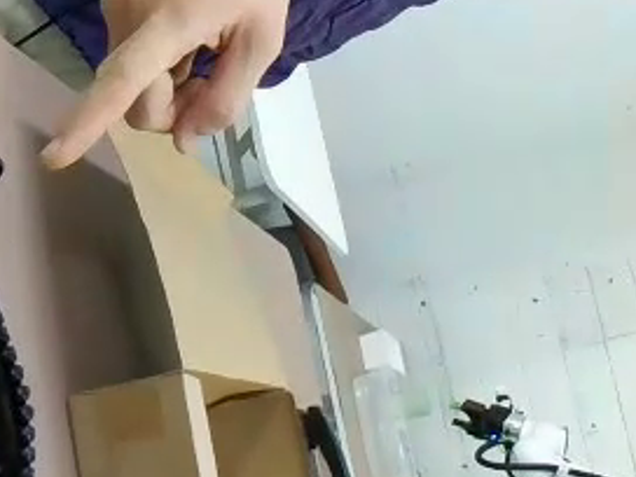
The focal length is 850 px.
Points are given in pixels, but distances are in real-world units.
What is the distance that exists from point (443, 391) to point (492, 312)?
393 millimetres

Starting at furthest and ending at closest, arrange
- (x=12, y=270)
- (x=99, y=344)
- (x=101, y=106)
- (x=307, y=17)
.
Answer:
(x=307, y=17) > (x=99, y=344) > (x=12, y=270) > (x=101, y=106)

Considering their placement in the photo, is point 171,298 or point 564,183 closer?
point 171,298

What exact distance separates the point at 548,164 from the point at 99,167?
10.222 feet

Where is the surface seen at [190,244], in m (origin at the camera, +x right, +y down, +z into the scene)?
(-0.095, 0.004, 0.627)

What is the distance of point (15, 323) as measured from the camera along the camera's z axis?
49.9cm

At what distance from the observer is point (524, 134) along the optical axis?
3.59m

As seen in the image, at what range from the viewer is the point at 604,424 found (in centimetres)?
329.5

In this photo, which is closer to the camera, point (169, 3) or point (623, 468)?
point (169, 3)

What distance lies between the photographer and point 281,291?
1173 mm

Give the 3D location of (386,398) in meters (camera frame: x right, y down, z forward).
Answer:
(0.184, 0.424, 2.221)

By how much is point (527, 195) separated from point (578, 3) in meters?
1.02

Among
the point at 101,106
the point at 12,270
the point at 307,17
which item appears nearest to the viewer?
the point at 101,106

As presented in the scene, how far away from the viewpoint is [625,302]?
3.37 m

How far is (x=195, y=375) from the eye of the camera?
0.56 m

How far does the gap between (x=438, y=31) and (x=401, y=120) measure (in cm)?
57.0

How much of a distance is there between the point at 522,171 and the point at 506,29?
84.4cm

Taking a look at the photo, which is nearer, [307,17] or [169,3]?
[169,3]

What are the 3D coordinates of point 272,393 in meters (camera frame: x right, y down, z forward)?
(-0.041, 0.138, 0.743)

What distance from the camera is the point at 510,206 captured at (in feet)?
11.70

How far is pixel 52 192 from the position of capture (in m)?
0.59

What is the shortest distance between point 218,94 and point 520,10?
2628 mm

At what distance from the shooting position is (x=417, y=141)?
11.759ft
